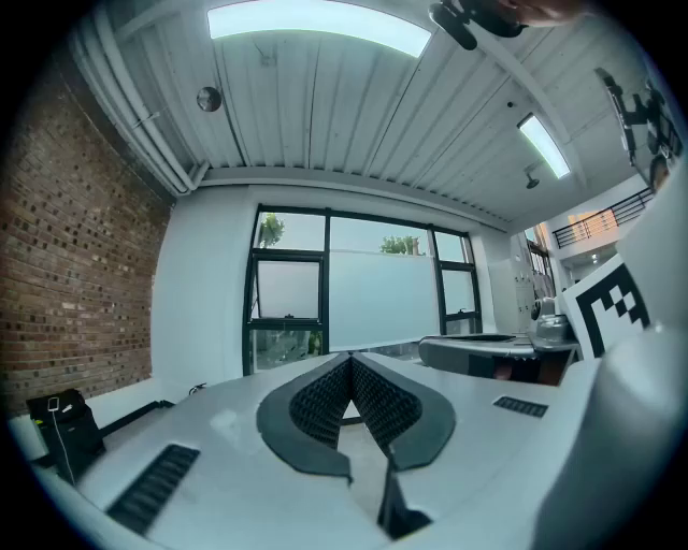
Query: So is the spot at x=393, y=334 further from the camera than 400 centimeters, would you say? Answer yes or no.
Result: no
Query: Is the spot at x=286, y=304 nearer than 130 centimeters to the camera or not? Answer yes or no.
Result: no
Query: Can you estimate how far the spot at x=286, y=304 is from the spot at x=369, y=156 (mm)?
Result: approx. 2047 millimeters
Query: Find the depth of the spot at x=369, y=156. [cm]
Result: approx. 157.1 centimeters
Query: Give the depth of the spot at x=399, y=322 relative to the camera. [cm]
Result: approx. 204.9 centimeters
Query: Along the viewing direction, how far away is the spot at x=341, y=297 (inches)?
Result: approx. 76.2 inches
